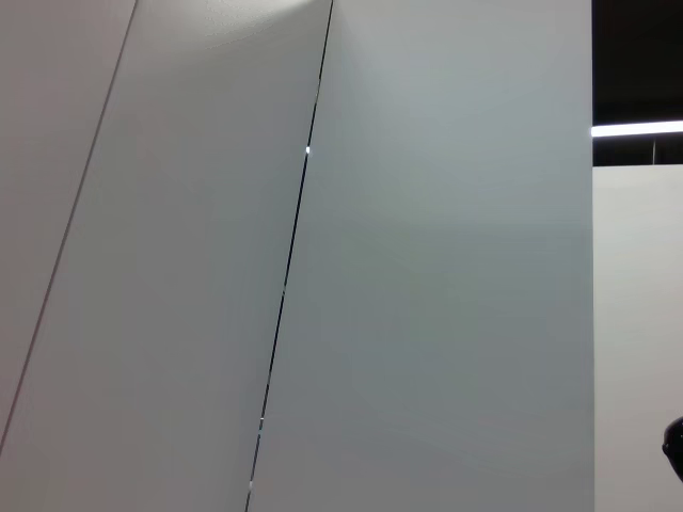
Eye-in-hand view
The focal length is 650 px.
**Question:** What's the distance from my viewpoint to the point at (247, 225)? (in m)
**Answer:** 0.813 meters

**Question:** What's the distance from my viewpoint to the point at (213, 56)? (in m)
**Answer:** 0.737 meters

**Question:** What's the distance from my viewpoint to the point at (260, 133)? (in m)
**Answer:** 0.855 meters

**Question:** What's the distance from my viewpoint to the point at (465, 486)? (in m)
**Answer:** 0.740 meters

**Question:** What's the distance from my viewpoint to the point at (613, 89)? (in m)
**Answer:** 3.618 meters

**Question:** What's the distance from my viewpoint to the point at (263, 267)? (in m)
**Answer:** 0.857 meters

**Question:** Are the camera and the point at (529, 397) separated by more than 1 meter?
**Answer:** no

